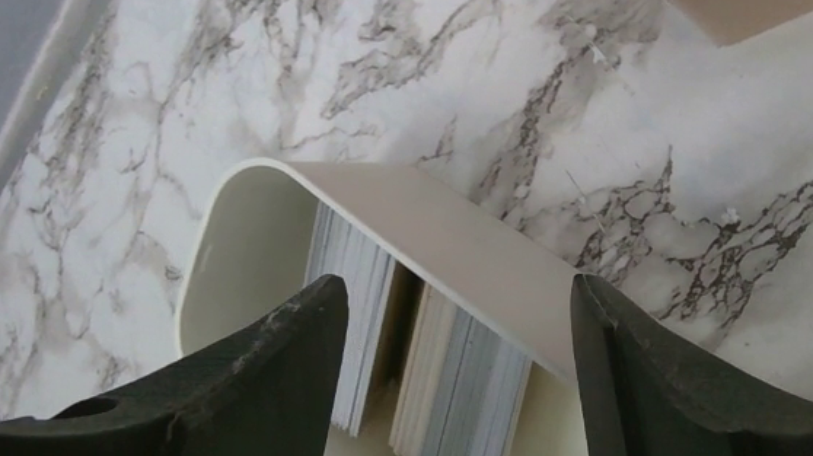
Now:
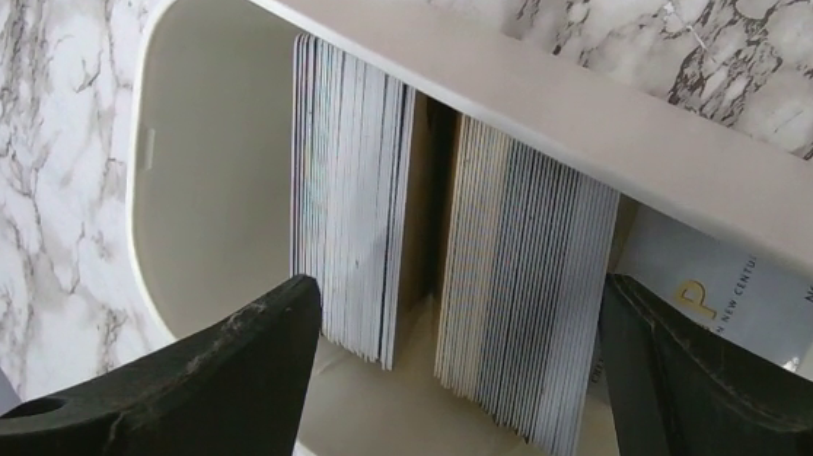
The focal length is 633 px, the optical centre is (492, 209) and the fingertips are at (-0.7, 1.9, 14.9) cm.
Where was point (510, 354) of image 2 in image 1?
[446, 435]
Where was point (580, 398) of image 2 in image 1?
out of view
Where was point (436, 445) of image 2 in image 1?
out of view
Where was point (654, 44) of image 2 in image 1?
[571, 223]
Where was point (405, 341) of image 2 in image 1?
[369, 418]
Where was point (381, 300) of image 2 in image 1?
[356, 390]
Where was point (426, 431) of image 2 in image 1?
out of view
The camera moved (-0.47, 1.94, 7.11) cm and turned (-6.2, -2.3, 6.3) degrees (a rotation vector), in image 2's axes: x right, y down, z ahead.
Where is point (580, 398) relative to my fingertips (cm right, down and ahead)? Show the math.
Same point in image 1: out of view, so can't triangulate
Estimated depth ≈ 15.0 cm
Right of the camera = (x − centre x) × depth / focal length = (580 − 492) × 15.0 / 633 = 2.1 cm
Down from the camera = (y − centre y) × depth / focal length = (398 − 209) × 15.0 / 633 = 4.5 cm
Offset = (right, down, depth) − fingertips = (2.1, 4.5, 15.0) − (-0.7, 1.9, 14.9) = (2.8, 2.6, 0.1) cm
Would the fingertips close on that exact spot? maybe
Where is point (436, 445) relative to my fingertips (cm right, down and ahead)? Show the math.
Same point in image 1: out of view, so can't triangulate
Estimated depth ≈ 15.4 cm
Right of the camera = (x − centre x) × depth / focal length = (436 − 492) × 15.4 / 633 = -1.4 cm
Down from the camera = (y − centre y) × depth / focal length = (445 − 209) × 15.4 / 633 = 5.7 cm
Offset = (right, down, depth) − fingertips = (-1.4, 5.7, 15.4) − (-0.7, 1.9, 14.9) = (-0.7, 3.8, 0.5) cm
Would the fingertips close on that exact spot? no
